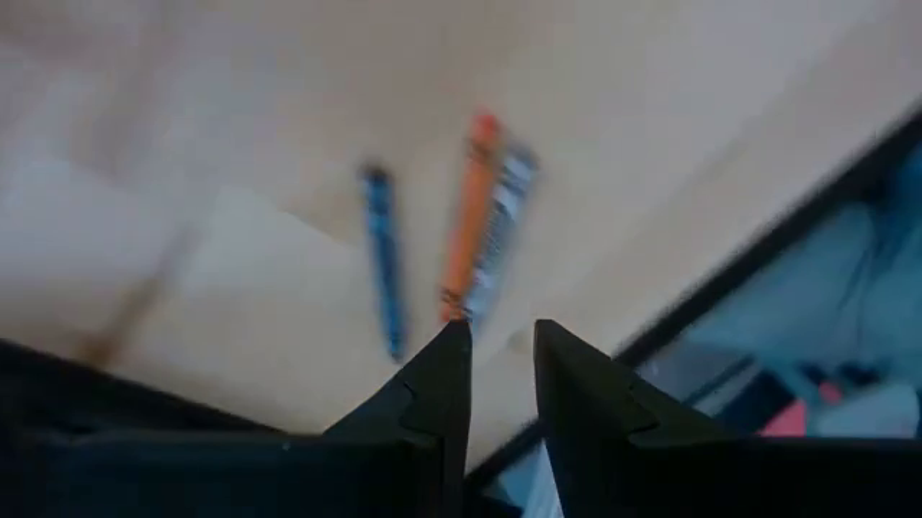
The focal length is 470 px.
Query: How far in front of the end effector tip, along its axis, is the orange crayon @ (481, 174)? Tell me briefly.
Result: About 69 millimeters along the axis.
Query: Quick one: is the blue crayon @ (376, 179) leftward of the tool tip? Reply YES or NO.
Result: YES.
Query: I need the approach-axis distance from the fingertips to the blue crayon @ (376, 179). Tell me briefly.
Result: 63 millimeters or so.
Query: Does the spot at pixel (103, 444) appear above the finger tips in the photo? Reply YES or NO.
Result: NO.
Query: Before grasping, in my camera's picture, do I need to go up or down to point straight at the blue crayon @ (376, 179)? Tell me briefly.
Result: Up, in the image.
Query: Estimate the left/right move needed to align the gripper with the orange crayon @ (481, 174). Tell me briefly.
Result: 4 millimeters left, approximately.
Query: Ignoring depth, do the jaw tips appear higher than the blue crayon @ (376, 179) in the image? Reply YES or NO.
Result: NO.
